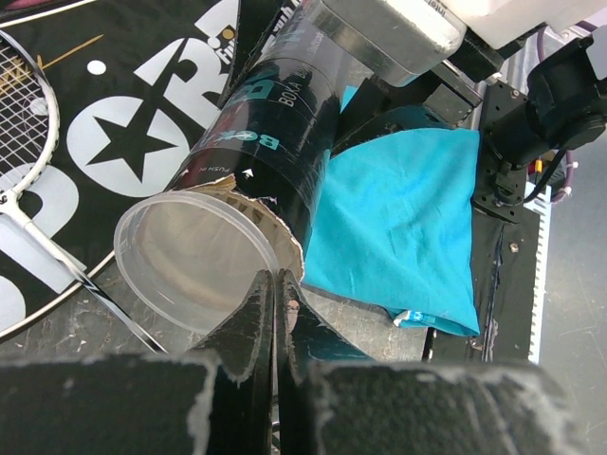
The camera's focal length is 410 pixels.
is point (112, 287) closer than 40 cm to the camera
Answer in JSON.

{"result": true}

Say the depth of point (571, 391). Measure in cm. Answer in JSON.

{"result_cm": 44.3}

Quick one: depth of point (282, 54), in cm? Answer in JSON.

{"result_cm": 23.4}

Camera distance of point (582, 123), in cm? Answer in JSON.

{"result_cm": 40.4}

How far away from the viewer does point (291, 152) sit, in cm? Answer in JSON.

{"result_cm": 17.2}

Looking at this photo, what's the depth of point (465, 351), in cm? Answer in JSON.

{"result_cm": 41.5}

